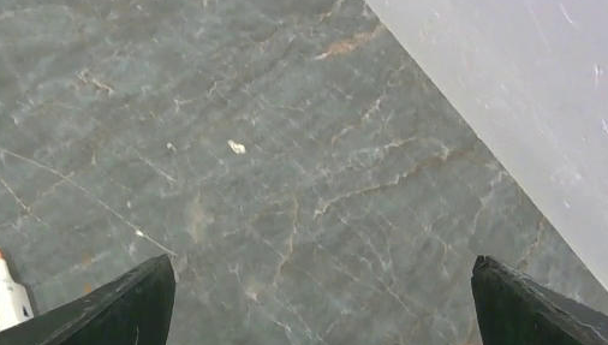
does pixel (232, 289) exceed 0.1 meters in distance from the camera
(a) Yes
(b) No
(a)
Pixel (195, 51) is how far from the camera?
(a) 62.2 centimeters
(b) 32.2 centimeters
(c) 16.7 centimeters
(b)
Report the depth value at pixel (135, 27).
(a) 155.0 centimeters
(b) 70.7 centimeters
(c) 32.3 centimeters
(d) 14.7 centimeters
(c)
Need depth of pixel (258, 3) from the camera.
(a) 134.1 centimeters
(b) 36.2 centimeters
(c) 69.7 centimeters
(b)
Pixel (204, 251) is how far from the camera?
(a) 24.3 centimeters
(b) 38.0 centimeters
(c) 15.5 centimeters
(a)
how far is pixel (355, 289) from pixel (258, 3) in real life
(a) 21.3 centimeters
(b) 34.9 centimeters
(a)
